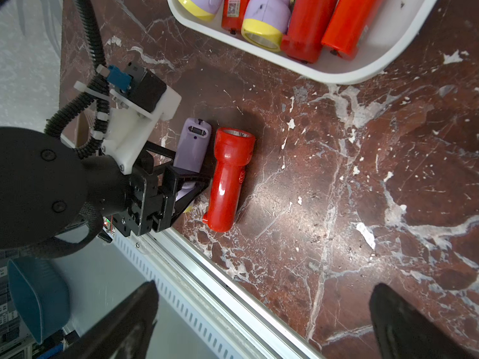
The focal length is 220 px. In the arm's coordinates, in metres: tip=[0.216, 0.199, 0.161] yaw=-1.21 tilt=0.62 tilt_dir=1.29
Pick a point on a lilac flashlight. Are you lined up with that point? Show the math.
Lilac flashlight: at (267, 11)
Where the gripper would land if lowered straight down: (335, 205)
Error right in the picture: about -0.056 m
Error up in the picture: about 0.171 m
Picture right, in the arm's axes = (cos(yaw), sin(yaw)) = (cos(-1.21), sin(-1.21)) = (0.353, -0.936)
Picture up, in the arm's axes = (-sin(yaw), cos(yaw)) = (0.936, 0.353)
Move = error right * picture right + error up * picture up = -0.056 * (0.353, -0.936) + 0.171 * (0.936, 0.353) = (0.140, 0.113) m
Goal = tip + move = (0.216, 0.199) + (0.140, 0.113) = (0.356, 0.312) m
Distance to move = sqrt(0.140^2 + 0.113^2) = 0.180 m
Lined up (within 0.02 m)? 0.180 >= 0.02, so no
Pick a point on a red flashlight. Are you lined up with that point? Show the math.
Red flashlight: at (234, 145)
Where the gripper would land if lowered straight down: (335, 205)
Error right in the picture: about -0.101 m
Error up in the picture: about 0.058 m
Picture right, in the arm's axes = (cos(yaw), sin(yaw)) = (cos(-1.21), sin(-1.21)) = (0.353, -0.936)
Picture up, in the arm's axes = (-sin(yaw), cos(yaw)) = (0.936, 0.353)
Move = error right * picture right + error up * picture up = -0.101 * (0.353, -0.936) + 0.058 * (0.936, 0.353) = (0.019, 0.115) m
Goal = tip + move = (0.216, 0.199) + (0.019, 0.115) = (0.235, 0.314) m
Distance to move = sqrt(0.019^2 + 0.115^2) = 0.117 m
Lined up (within 0.02 m)? 0.117 >= 0.02, so no
